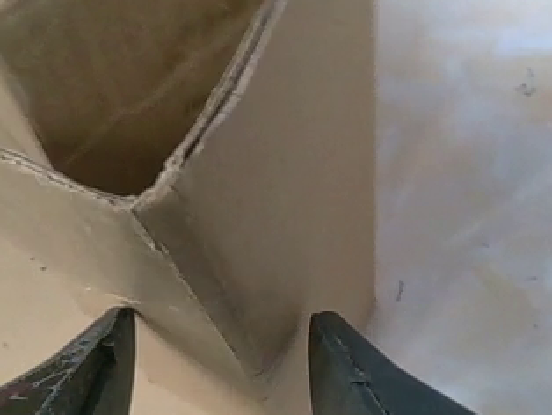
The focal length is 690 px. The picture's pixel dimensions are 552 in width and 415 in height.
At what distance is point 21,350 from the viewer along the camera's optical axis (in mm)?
293

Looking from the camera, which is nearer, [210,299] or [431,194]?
[210,299]

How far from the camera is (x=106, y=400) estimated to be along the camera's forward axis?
0.11 meters

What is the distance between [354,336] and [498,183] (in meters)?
0.14

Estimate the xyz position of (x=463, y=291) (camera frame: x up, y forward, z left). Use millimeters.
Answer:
(-29, 238, -64)

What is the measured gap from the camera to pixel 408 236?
250mm

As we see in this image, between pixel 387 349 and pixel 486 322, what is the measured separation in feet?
0.11

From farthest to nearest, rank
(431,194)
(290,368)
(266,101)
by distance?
(431,194), (290,368), (266,101)

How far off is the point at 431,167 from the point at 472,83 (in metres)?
0.03

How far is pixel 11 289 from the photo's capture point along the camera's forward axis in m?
0.30

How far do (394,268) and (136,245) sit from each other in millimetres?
164

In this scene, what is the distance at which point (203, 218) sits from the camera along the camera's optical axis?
9.4 cm

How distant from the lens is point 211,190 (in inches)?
3.70

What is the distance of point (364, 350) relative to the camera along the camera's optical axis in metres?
0.12

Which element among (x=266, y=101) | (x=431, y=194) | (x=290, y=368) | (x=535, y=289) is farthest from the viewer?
(x=431, y=194)

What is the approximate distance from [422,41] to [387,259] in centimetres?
8.4

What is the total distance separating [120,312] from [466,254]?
0.14m

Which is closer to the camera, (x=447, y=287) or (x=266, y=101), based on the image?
(x=266, y=101)

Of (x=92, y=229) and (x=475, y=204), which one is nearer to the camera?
(x=92, y=229)

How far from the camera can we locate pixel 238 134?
9.5cm

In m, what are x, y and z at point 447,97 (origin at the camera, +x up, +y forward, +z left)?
(0.040, 0.257, -0.062)

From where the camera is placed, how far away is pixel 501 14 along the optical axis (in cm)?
25.8

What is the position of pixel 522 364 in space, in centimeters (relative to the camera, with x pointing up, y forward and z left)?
(-5.1, 22.6, -8.0)
